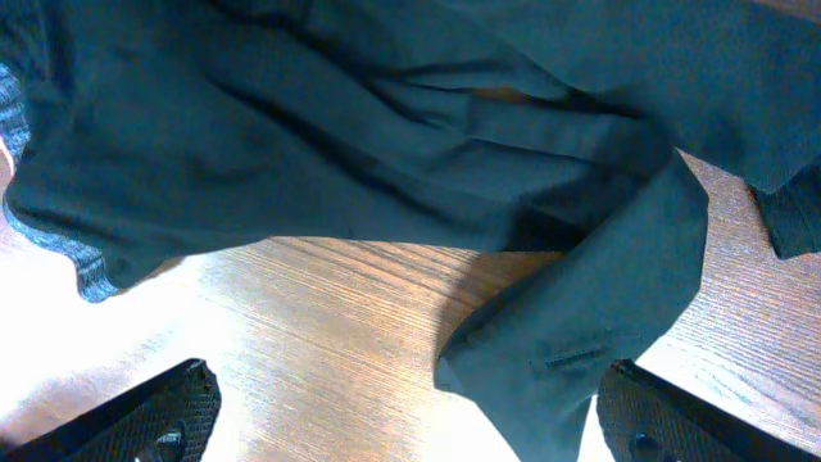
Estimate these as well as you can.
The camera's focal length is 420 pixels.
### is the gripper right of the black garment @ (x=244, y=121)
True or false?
True

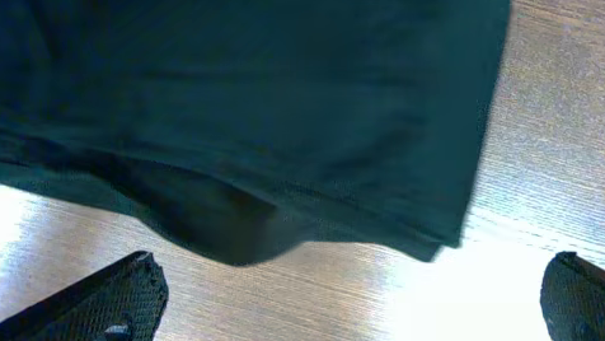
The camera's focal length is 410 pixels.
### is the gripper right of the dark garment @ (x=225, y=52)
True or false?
True

